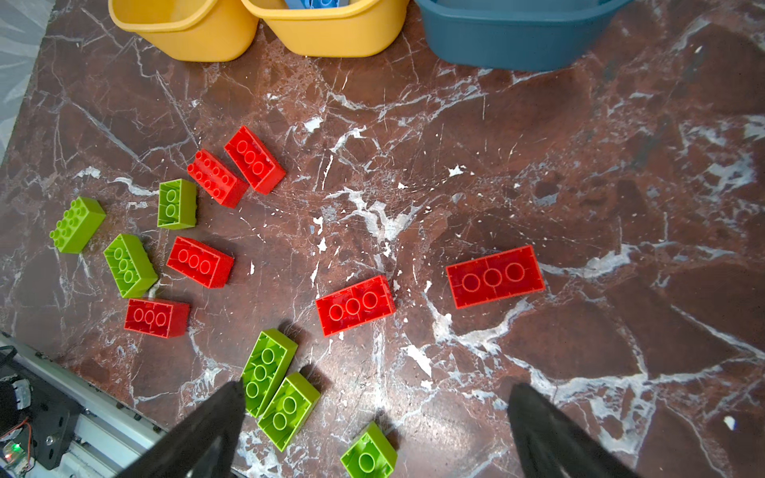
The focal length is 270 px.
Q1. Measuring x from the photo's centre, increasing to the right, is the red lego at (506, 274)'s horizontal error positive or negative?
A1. Positive

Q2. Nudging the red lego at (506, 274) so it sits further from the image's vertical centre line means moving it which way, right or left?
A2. Right

